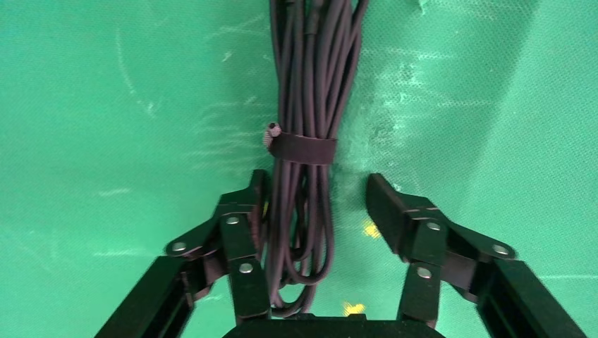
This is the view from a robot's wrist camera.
Which one is closer up, the spot at pixel (x=211, y=53) or the spot at pixel (x=205, y=195)?
the spot at pixel (x=211, y=53)
What's the camera's distance to the spot at pixel (x=260, y=108)?
15.6 cm
How far does the spot at pixel (x=155, y=144) lie from the point of view of this shot?
16.7 cm
I want to know how far the spot at pixel (x=383, y=140) is from the camera.
15.9 cm
